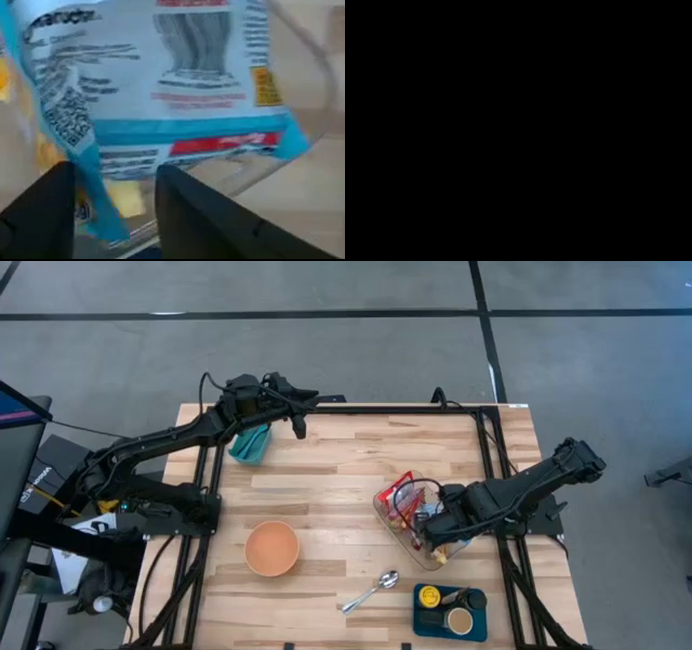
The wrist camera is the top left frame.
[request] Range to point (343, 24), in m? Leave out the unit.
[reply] 0.30
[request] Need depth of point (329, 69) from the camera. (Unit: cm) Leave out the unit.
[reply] 30
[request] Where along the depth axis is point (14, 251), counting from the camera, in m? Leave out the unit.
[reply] 0.06
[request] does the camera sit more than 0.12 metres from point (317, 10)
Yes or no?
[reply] yes
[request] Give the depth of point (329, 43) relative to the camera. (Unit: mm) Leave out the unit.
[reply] 298
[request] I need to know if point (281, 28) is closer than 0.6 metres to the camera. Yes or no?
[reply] yes
